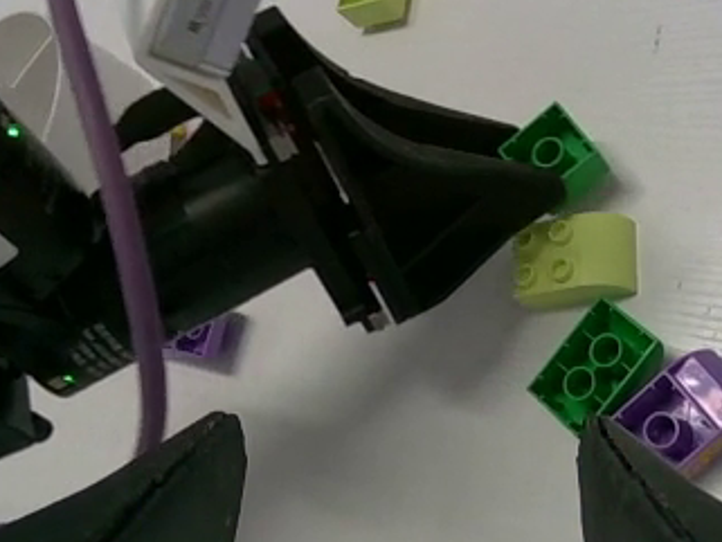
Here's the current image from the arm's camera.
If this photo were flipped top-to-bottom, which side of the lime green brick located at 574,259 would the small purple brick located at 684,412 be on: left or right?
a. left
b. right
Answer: b
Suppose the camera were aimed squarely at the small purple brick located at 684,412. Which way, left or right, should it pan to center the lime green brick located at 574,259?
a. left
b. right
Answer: a
